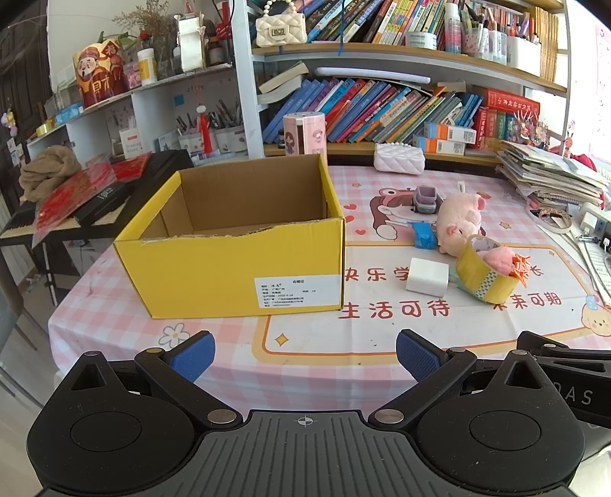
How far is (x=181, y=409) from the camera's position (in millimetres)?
63

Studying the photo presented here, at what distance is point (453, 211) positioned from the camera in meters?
0.368

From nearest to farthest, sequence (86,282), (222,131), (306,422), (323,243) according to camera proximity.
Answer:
(306,422) < (323,243) < (86,282) < (222,131)

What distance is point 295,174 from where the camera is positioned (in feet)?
1.400

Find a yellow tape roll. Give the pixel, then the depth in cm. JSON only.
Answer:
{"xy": [485, 277], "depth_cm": 28.2}

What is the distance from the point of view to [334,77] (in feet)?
2.110

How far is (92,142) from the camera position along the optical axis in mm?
872

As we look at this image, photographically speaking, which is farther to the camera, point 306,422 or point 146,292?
point 146,292

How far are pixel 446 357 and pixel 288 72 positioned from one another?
754mm

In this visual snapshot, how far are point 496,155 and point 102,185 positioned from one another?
1.135 meters

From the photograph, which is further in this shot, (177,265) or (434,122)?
(434,122)

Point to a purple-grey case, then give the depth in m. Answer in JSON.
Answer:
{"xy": [426, 199], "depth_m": 0.461}

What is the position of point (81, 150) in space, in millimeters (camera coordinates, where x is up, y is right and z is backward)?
(461, -918, -819)

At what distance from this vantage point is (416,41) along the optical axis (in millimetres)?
488

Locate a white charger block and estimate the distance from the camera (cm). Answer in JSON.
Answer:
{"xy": [427, 276], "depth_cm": 31.4}

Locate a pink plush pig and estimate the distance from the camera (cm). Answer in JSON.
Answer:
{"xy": [458, 220], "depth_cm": 36.0}

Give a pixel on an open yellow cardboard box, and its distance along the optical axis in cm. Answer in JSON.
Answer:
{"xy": [233, 264], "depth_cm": 26.9}

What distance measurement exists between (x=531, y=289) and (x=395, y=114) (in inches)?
22.94

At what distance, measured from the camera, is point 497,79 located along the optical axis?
0.659 m

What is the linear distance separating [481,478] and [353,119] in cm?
80.1

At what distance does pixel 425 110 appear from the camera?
2.127 feet

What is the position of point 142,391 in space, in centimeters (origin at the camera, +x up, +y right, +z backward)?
(-4.5, -5.9, -8.2)
